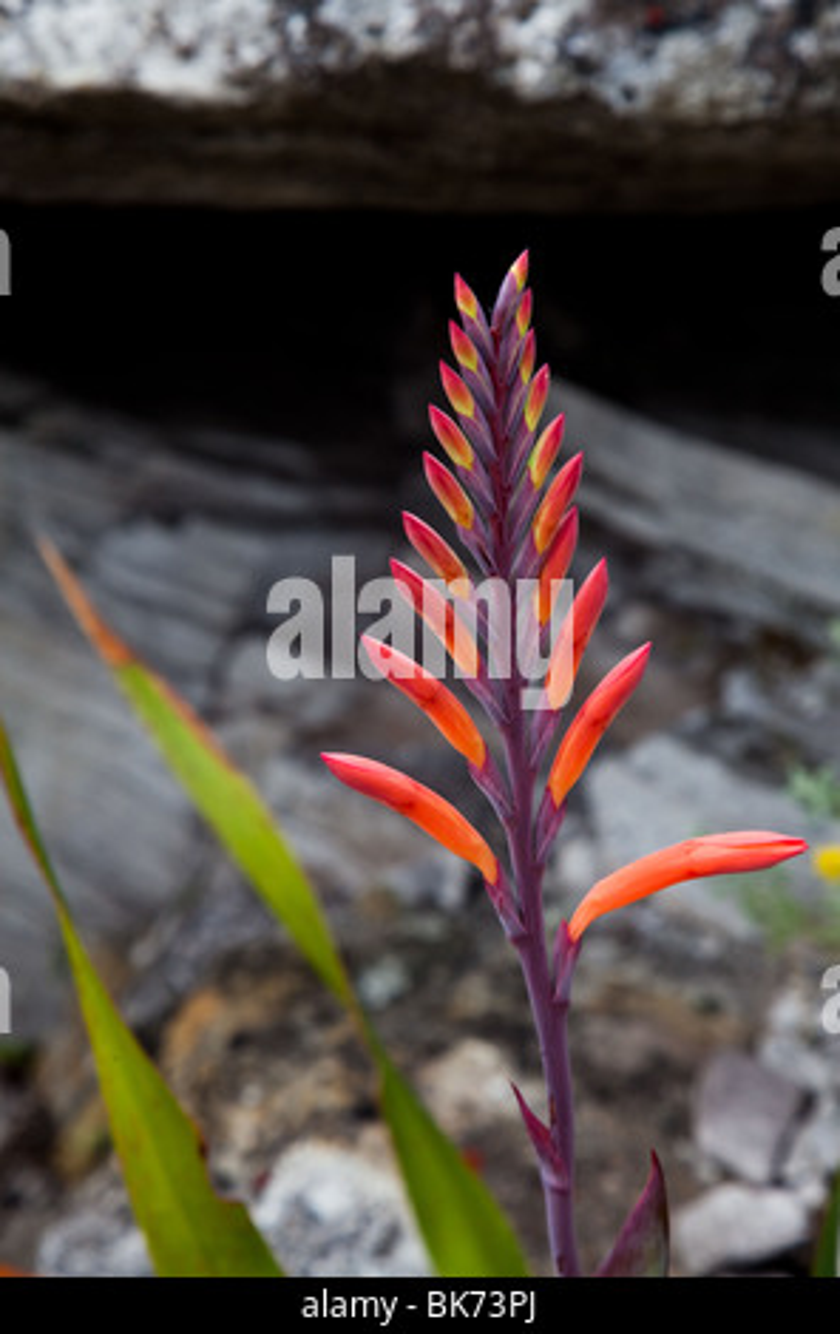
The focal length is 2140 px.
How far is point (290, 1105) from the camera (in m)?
0.88
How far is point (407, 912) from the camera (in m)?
1.04
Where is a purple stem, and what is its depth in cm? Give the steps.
Pixel: (526, 889)
Opposite edges: (492, 336), (568, 1272)
Size in pixels = sqrt((568 - 492)**2 + (1272 - 336)**2) = 939 px
True size ~ 20.7 cm
Depth = focal length * true size / size in pixels = 2140 * 20.7 / 939 = 47.2 cm
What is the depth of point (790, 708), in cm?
101.1
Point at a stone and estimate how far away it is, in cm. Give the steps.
Pixel: (339, 1216)
Opposite edges: (268, 1179), (427, 1264)
Size in pixels = sqrt((427 - 268)**2 + (1264 - 1179)**2) = 180 px
True size ~ 6.8 cm
Depth = focal length * true size / size in pixels = 2140 * 6.8 / 180 = 80.8 cm
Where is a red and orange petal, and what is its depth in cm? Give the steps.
Pixel: (685, 869)
Opposite edges: (574, 912), (804, 841)
Size in pixels = sqrt((804 - 574)**2 + (912 - 841)**2) = 241 px
True size ~ 5.2 cm
Depth = focal length * true size / size in pixels = 2140 * 5.2 / 241 = 46.2 cm
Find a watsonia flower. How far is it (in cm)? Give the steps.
Pixel: (529, 747)
Opposite edges: (461, 279), (605, 1267)
Size in pixels = sqrt((605 - 461)**2 + (1267 - 279)**2) = 998 px
True size ~ 21.3 cm
Depth = focal length * true size / size in pixels = 2140 * 21.3 / 998 = 45.7 cm
